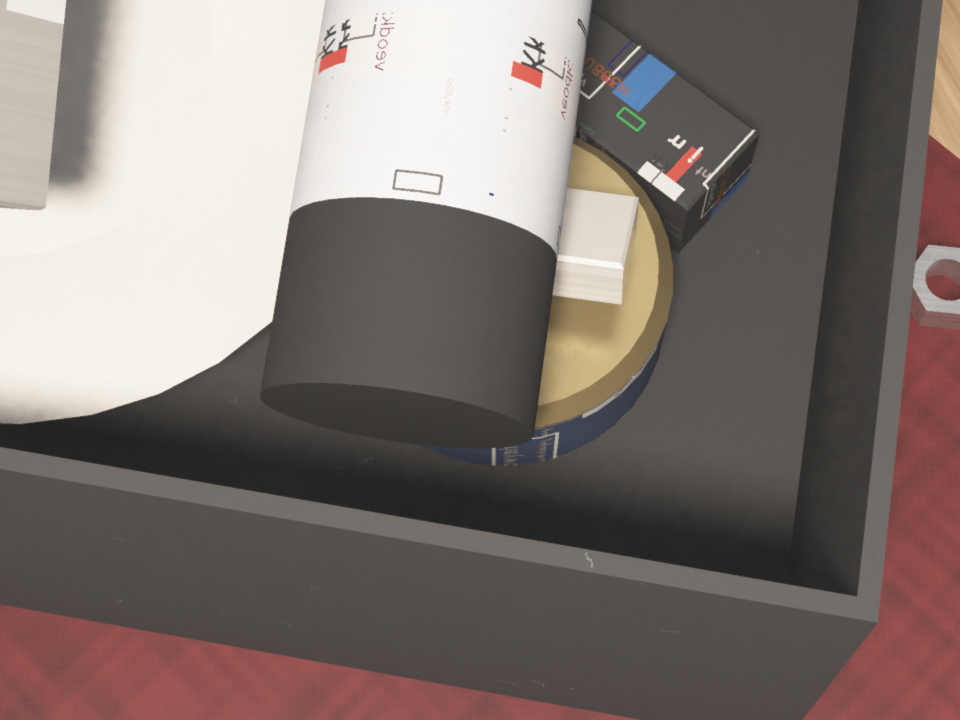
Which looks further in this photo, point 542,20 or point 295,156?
point 295,156

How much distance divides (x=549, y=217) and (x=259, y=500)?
93 mm

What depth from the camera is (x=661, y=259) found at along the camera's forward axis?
473mm

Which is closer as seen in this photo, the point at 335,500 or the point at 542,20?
the point at 542,20

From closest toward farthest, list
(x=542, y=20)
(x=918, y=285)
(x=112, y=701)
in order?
(x=542, y=20), (x=112, y=701), (x=918, y=285)

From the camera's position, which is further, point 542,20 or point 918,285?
point 918,285

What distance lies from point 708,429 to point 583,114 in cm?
8.9

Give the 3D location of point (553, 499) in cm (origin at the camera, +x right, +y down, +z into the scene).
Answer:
(1.9, 3.6, 48.5)

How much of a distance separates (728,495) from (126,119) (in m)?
0.181

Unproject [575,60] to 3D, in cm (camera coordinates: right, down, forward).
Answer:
(2.1, -6.6, 41.9)

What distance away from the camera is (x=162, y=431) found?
492 millimetres

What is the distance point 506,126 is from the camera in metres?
0.400

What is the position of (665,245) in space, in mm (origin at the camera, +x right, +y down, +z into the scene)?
(47, -29, 477)

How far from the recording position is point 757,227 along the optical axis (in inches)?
20.25

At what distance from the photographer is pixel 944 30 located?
1.777ft

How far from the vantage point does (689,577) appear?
0.356 meters

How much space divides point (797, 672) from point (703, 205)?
146 mm

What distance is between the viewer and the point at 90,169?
476mm

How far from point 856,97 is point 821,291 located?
0.172ft

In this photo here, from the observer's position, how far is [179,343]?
0.468 metres

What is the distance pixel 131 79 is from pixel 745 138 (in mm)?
159

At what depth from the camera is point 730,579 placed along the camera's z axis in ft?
1.169

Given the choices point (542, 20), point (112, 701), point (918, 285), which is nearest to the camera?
point (542, 20)
